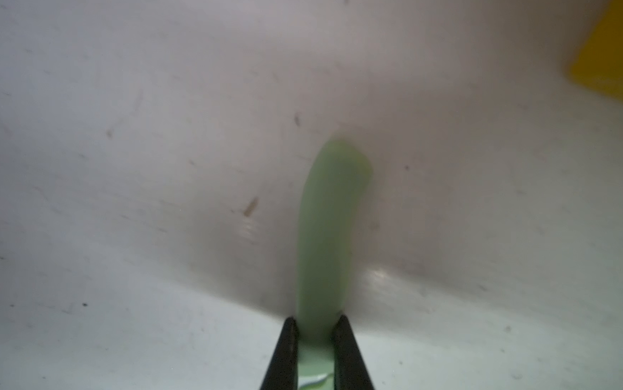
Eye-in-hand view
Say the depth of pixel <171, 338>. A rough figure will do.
Approximately 10 centimeters.
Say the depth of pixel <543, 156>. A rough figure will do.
Approximately 7 centimeters.
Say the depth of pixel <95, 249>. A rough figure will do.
Approximately 9 centimeters.
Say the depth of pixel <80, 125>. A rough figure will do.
Approximately 8 centimeters.
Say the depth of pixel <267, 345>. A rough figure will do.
Approximately 10 centimeters.
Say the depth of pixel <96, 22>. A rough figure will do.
Approximately 7 centimeters.
